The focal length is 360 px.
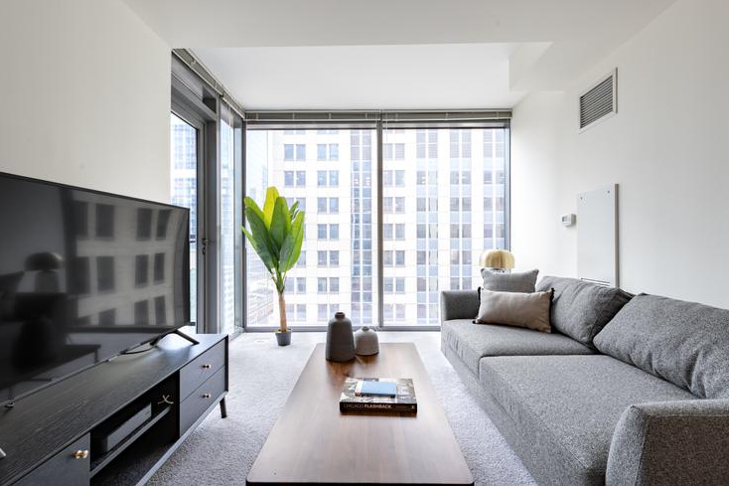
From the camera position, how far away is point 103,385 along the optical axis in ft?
4.88

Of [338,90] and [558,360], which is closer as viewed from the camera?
[558,360]

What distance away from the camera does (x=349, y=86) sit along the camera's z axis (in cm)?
364

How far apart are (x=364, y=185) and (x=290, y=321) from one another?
74.2 inches

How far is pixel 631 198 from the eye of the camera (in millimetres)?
2486

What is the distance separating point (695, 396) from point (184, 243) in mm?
2633

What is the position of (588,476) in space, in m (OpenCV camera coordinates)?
(0.68, 0.71, 1.10)

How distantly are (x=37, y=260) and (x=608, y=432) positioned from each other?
202 centimetres

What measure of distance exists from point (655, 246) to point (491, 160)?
2.38 m

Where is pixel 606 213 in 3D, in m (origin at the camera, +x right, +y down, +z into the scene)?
(1.81, -0.22, 2.71)

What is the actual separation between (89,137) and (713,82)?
3.20 meters

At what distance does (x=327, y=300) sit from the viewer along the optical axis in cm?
441

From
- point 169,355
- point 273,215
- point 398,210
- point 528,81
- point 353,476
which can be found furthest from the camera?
point 398,210

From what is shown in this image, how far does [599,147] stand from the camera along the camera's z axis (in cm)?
281

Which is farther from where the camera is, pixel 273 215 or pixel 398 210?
pixel 398 210

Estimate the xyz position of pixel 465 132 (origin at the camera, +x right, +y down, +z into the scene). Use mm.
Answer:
(1220, -1334, 4399)

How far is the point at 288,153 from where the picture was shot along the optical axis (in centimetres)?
437

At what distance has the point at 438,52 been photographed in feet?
9.77

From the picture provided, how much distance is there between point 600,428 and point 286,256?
302 cm

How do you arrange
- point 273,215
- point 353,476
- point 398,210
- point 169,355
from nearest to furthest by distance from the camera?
point 353,476, point 169,355, point 273,215, point 398,210

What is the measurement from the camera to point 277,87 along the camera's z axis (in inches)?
144

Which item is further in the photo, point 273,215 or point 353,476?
point 273,215

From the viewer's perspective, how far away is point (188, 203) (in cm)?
331
